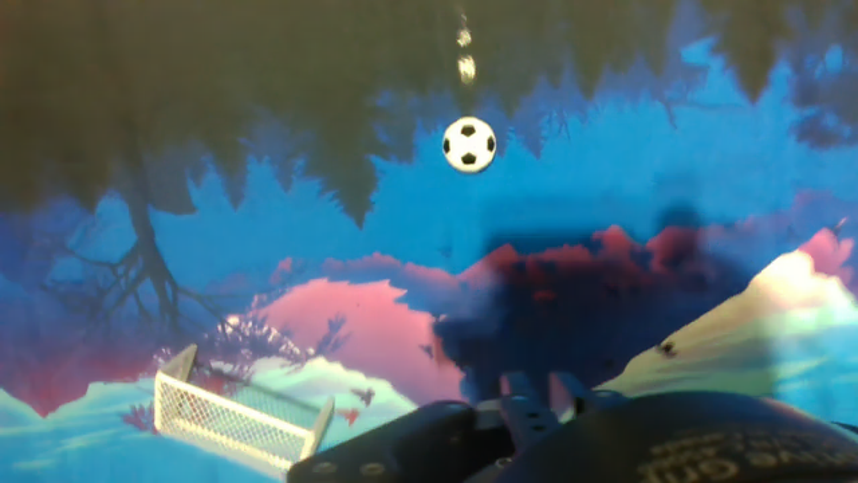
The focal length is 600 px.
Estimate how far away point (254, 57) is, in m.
0.416
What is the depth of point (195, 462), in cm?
47.9
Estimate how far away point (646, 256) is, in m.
0.431
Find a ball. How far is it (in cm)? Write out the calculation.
Pixel: (469, 134)
Edge pixels: (469, 117), (469, 172)
Apparent size = 172 - 117 = 55 px
Actual size ≈ 3.5 cm
Distance = focal length * actual size / apparent size = 600 * 3.5 / 55 = 38.2 cm
